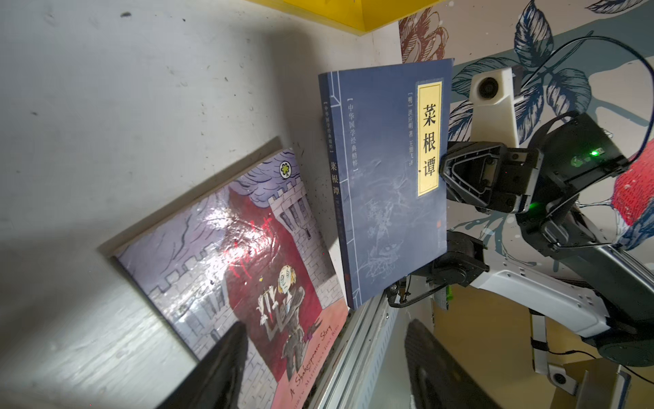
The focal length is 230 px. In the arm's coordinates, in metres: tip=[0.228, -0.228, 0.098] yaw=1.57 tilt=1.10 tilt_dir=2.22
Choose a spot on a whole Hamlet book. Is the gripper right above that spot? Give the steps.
Whole Hamlet book: pixel (232, 261)
Where the gripper would land: (206, 298)
Offset right in the picture ≈ 0.017 m
Offset up in the picture ≈ 0.018 m
Picture right, in the arm's axes = (cos(yaw), sin(yaw)) = (cos(1.57), sin(1.57)) = (0.001, 1.000)
Picture up, in the arm's axes = (-sin(yaw), cos(yaw)) = (-1.000, 0.001)
Move = offset right × picture right + offset up × picture up = 0.017 × (0.001, 1.000) + 0.018 × (-1.000, 0.001) = (-0.018, 0.017) m
Target = tip + move = (0.228, -0.228) + (-0.018, 0.017) = (0.210, -0.211) m
Length of the move = √((-0.018)² + 0.017²) = 0.025 m
Lined up (within 0.02 m)? 0.025 ≥ 0.02, so no
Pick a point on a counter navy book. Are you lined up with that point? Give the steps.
Counter navy book: pixel (385, 105)
Where the gripper would land: (206, 298)
Offset right in the picture ≈ 0.087 m
Offset up in the picture ≈ 0.127 m
Picture right, in the arm's axes = (cos(yaw), sin(yaw)) = (cos(1.57), sin(1.57)) = (0.001, 1.000)
Picture up, in the arm's axes = (-sin(yaw), cos(yaw)) = (-1.000, 0.001)
Move = offset right × picture right + offset up × picture up = 0.087 × (0.001, 1.000) + 0.127 × (-1.000, 0.001) = (-0.127, 0.087) m
Target = tip + move = (0.228, -0.228) + (-0.127, 0.087) = (0.101, -0.141) m
Length of the move = √((-0.127)² + 0.087²) = 0.154 m
Lined up (within 0.02 m)? 0.154 ≥ 0.02, so no
